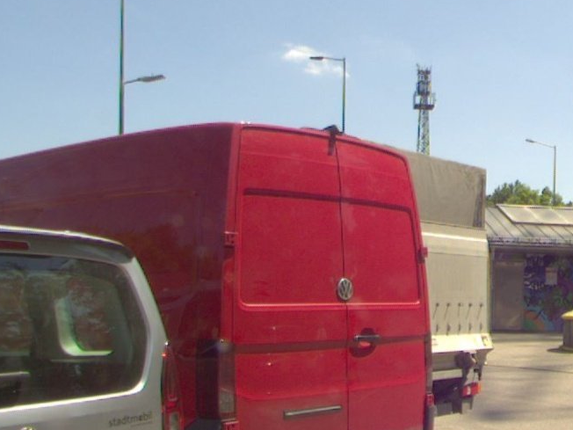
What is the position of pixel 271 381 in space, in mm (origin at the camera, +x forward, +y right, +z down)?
(5175, -86, 938)

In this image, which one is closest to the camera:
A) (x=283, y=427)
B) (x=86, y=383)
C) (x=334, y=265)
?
(x=86, y=383)

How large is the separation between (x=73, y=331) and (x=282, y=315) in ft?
5.37

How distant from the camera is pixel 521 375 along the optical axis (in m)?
16.1

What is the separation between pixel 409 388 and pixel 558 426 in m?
4.60

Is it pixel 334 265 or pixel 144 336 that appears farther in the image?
pixel 334 265

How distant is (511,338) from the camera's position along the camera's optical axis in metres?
24.5

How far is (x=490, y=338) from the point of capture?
9238 millimetres

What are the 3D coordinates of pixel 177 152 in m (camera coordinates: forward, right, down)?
(5.59, -0.63, -0.35)

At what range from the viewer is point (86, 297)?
390 centimetres

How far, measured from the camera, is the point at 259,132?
538cm

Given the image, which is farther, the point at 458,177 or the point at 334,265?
the point at 458,177

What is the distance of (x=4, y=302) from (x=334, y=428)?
239 cm

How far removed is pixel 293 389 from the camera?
526 centimetres

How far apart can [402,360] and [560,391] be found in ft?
27.4

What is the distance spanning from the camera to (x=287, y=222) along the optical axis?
539cm

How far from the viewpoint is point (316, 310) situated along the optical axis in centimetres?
541

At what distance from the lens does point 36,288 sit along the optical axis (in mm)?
4524

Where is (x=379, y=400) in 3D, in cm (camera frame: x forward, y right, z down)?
(567, 60, 118)

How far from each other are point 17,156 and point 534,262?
23.6m

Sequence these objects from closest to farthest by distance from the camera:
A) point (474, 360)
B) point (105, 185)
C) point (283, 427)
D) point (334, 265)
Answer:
1. point (283, 427)
2. point (334, 265)
3. point (105, 185)
4. point (474, 360)

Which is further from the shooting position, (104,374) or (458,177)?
(458,177)

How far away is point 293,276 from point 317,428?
92 cm
